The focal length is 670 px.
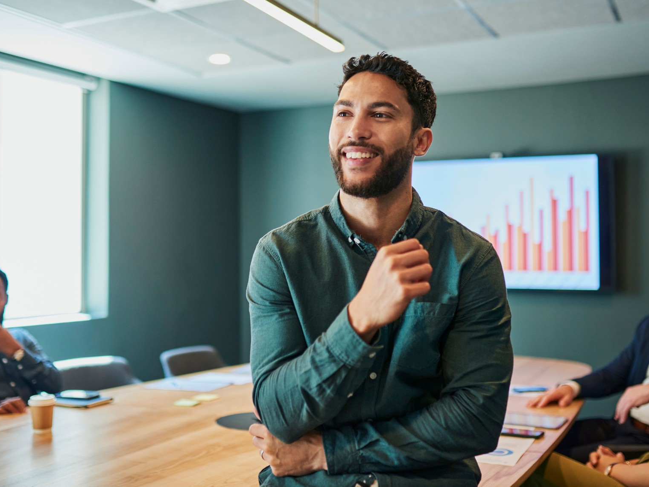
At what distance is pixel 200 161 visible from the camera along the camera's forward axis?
5941 mm

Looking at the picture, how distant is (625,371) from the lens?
11.4 ft

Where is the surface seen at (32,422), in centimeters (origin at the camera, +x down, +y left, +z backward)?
(62, 101, -232)

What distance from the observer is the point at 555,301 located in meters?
5.19

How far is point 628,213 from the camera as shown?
499 cm

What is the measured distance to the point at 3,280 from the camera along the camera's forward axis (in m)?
3.24

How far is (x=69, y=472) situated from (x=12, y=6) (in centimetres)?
256

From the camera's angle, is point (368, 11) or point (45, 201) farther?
point (45, 201)

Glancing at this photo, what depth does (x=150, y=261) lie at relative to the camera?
5394 mm

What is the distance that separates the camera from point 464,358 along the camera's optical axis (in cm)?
127

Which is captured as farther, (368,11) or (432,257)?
(368,11)

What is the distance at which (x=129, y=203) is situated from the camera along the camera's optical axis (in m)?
5.19

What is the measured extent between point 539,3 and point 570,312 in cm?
259

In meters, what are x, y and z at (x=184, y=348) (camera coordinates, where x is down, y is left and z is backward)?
(0.68, 0.90, -4.32)

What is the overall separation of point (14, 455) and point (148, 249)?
3434mm

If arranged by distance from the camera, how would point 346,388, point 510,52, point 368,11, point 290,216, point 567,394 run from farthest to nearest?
point 290,216 > point 510,52 > point 368,11 > point 567,394 > point 346,388

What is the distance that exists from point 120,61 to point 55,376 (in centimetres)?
225

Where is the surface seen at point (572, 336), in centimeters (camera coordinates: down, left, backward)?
(72, -190, -514)

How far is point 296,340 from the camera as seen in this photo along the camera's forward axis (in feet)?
4.16

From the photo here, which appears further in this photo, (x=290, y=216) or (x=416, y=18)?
(x=290, y=216)

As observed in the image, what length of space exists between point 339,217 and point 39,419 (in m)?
1.51

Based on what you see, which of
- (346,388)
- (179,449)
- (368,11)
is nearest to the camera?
(346,388)

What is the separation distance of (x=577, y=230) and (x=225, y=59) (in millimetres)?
2854
